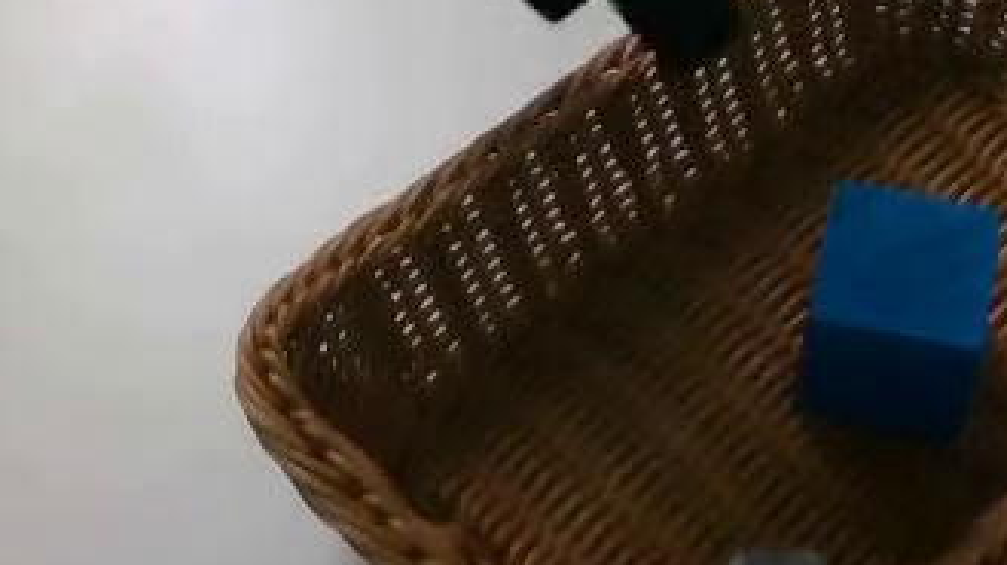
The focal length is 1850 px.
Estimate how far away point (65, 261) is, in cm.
58.4
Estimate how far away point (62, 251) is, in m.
0.586
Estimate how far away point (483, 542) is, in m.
0.526
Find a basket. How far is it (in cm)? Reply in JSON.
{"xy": [523, 383], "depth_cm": 55.7}
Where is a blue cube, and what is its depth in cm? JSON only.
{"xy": [907, 267], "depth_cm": 52.0}
